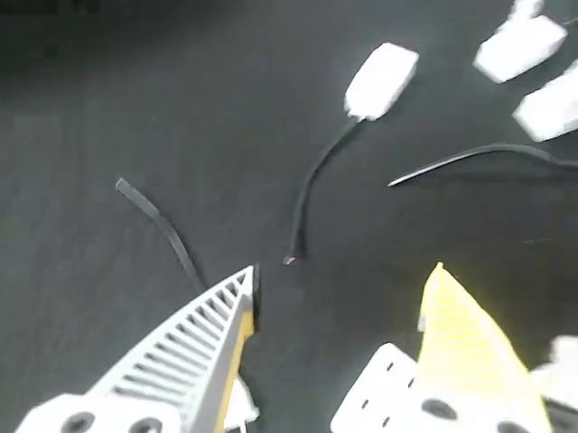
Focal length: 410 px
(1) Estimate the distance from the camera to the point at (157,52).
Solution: 35.6 centimeters
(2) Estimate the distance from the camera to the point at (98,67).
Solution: 35.2 centimeters
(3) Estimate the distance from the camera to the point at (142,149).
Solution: 30.8 centimeters
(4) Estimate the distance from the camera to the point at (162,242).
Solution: 27.0 centimeters
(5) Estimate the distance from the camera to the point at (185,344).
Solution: 9.5 centimeters
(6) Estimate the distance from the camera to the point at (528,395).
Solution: 7.8 centimeters
